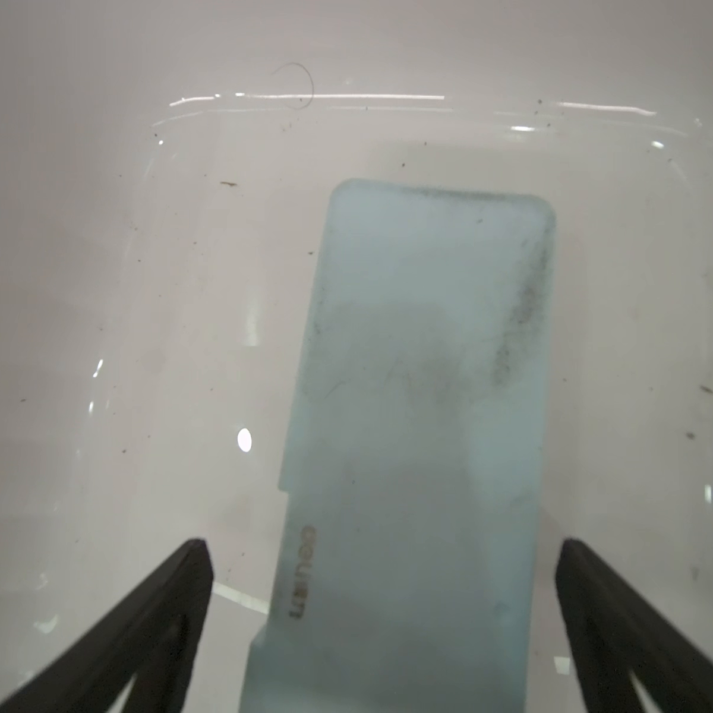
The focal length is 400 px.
Q1. Tell me the up/down offset of the light blue pencil case near (422, 400) relative to the end effector's line of sight in the wrist image. (Unit: centimeters)
A1. up 3.4

Q2. What is the distance between the camera and the light blue pencil case near (422, 400)? (Unit: centimeters)
A2. 9.4

Q3. what's the side-to-side gap from the fingers to the light blue pencil case near (422, 400)
(Unit: centimeters)
A3. right 0.8

